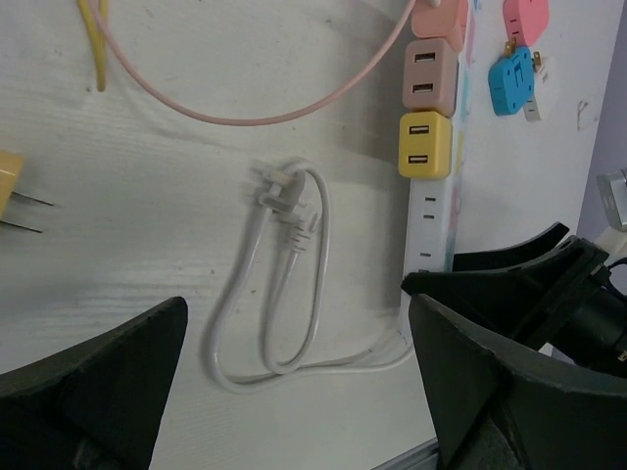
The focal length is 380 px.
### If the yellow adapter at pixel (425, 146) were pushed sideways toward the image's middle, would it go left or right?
Left

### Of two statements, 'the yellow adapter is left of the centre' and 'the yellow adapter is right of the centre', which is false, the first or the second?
The first

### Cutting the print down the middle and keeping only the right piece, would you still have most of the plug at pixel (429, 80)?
Yes

